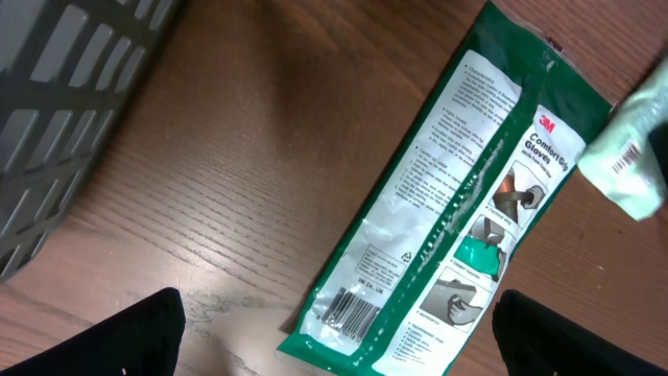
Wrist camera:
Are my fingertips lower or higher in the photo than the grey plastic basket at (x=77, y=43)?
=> In the photo, the fingertips appear lower than the grey plastic basket at (x=77, y=43).
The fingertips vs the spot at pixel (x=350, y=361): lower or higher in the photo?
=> In the photo, the fingertips appear higher than the spot at pixel (x=350, y=361).
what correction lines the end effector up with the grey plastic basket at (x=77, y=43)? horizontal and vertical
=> Go 8.7 centimeters to the left and 6.6 centimeters up.
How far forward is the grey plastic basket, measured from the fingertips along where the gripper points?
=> About 5.2 centimeters.
